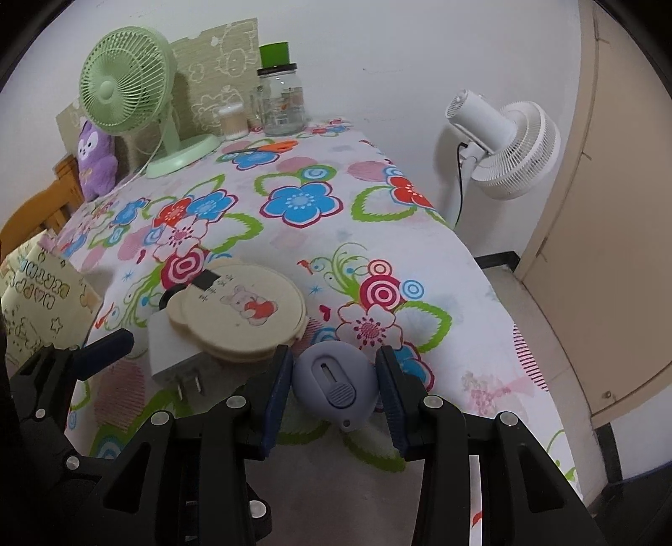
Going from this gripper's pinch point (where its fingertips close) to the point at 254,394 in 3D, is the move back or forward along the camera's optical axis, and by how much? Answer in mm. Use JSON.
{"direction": "back", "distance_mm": 46}

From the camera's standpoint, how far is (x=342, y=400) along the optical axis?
0.106 m

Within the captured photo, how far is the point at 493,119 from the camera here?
15.50 inches

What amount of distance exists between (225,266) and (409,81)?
636mm

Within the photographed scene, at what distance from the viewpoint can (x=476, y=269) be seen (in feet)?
0.581

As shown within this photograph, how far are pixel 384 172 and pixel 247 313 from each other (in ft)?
0.775

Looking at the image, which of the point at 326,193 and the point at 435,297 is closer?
the point at 435,297

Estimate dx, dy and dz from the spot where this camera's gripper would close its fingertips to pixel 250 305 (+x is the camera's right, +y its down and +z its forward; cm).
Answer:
(-4.9, -2.6, 1.3)

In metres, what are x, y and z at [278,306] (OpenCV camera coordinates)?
(-0.032, 0.011, 0.148)

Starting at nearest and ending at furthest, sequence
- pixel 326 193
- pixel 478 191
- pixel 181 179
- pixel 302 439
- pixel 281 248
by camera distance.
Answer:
pixel 302 439 < pixel 281 248 < pixel 326 193 < pixel 181 179 < pixel 478 191

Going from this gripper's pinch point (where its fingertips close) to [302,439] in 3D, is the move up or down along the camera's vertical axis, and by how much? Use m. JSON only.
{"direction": "down", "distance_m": 0.039}

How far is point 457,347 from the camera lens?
13.8 cm

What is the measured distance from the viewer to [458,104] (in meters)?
0.414

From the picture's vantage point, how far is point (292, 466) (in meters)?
0.103

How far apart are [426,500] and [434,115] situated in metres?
0.757

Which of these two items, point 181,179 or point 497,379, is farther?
point 181,179

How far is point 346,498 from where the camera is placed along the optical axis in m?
0.091

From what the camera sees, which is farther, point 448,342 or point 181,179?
point 181,179

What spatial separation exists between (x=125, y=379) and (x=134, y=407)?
0.98 inches

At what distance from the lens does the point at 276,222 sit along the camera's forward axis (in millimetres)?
227

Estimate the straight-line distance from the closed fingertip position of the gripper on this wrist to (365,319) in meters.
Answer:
0.036

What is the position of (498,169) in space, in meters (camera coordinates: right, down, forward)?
(0.365, -0.262, 0.444)

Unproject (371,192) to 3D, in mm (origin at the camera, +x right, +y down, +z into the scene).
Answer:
(39, -97, 251)

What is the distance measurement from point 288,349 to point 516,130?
0.639m

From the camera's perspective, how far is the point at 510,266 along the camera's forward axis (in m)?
1.104

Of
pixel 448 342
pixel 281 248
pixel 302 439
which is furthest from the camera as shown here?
pixel 281 248

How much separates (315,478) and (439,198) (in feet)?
2.771
